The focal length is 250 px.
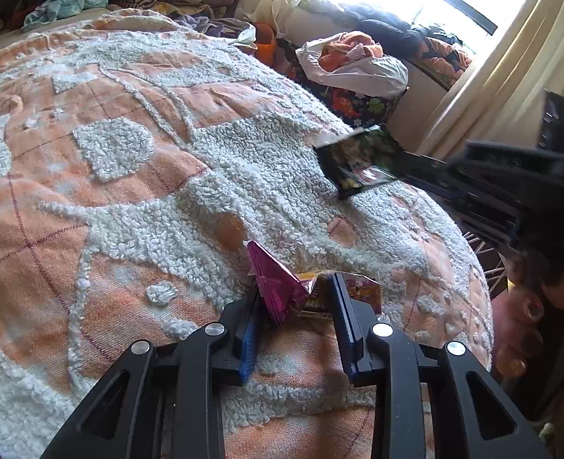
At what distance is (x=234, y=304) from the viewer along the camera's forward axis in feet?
0.298

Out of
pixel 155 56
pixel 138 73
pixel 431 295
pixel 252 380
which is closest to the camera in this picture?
pixel 252 380

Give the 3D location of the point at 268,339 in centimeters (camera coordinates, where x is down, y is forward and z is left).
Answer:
(4.3, 9.1, 0.6)

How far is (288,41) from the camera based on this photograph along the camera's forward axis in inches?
48.47

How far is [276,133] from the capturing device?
0.180 m

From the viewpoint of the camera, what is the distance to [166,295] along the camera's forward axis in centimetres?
8.1

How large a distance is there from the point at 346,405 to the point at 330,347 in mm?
28

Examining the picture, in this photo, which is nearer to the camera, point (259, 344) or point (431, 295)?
point (259, 344)

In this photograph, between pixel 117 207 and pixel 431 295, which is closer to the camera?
pixel 117 207

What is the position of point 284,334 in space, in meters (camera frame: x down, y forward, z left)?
(0.043, 0.095, -0.001)

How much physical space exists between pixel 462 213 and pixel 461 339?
3.71 inches

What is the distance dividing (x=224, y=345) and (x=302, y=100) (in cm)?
23.3

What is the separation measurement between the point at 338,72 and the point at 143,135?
2.998 ft

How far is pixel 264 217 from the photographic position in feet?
0.417

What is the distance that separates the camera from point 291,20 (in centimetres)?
113.9

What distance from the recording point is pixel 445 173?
0.132 meters

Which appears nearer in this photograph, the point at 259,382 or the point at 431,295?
the point at 259,382

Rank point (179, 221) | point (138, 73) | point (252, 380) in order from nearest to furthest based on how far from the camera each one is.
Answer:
point (252, 380) < point (179, 221) < point (138, 73)

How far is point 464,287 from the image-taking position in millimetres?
177

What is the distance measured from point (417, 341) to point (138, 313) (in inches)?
5.52

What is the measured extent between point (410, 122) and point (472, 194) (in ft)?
4.008

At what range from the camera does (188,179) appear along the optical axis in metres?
0.119

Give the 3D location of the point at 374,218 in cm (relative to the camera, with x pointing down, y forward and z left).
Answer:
(-0.8, 17.5, -6.8)
